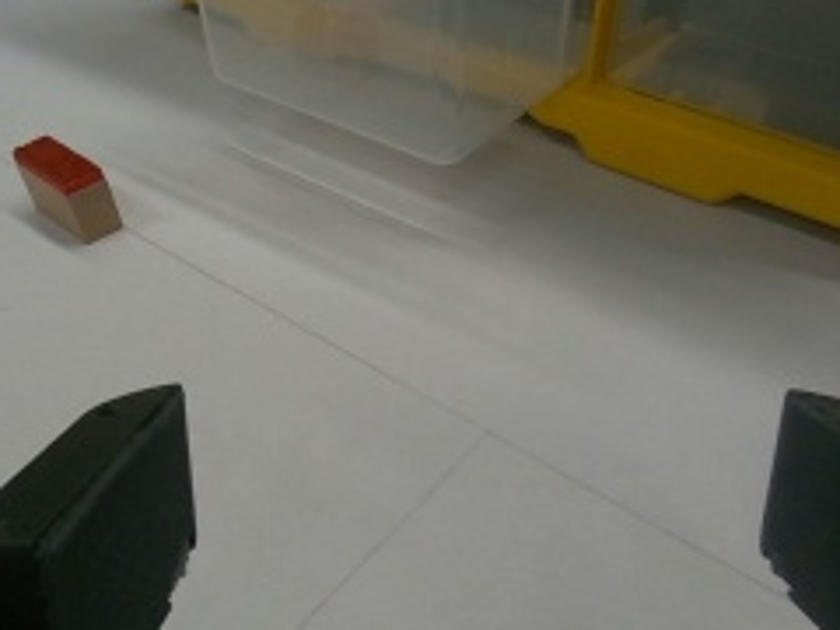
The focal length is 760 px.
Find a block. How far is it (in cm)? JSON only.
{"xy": [68, 187], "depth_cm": 24.5}
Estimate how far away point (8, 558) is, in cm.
6.3
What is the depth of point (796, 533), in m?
0.091
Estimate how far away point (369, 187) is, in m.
0.282
